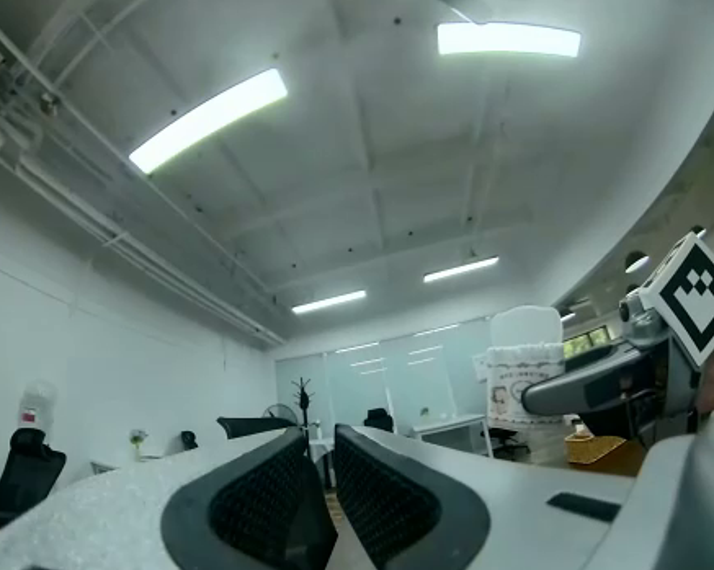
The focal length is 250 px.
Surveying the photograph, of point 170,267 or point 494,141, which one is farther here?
point 494,141

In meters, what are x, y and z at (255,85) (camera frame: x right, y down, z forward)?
(-0.534, -1.181, 1.157)

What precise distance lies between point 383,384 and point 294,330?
2060 mm

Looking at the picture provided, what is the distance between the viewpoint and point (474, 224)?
419.0 centimetres

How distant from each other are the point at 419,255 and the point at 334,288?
5.793ft

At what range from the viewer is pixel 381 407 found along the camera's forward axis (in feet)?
13.097

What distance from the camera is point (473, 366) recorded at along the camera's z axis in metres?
4.065

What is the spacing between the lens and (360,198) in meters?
3.337

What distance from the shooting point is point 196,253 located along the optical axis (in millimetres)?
3108

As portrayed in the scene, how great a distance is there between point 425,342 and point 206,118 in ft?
14.383

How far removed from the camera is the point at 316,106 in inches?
84.23

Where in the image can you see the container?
[587,451]

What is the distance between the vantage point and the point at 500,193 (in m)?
3.749

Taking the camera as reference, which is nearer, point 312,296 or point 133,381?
point 133,381

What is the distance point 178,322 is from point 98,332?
3.716ft

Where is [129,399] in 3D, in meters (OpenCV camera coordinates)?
(-2.206, 1.119, 1.651)

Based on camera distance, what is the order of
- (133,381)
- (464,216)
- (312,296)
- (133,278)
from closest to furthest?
1. (133,381)
2. (133,278)
3. (464,216)
4. (312,296)

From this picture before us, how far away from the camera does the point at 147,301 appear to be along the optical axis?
2249 millimetres
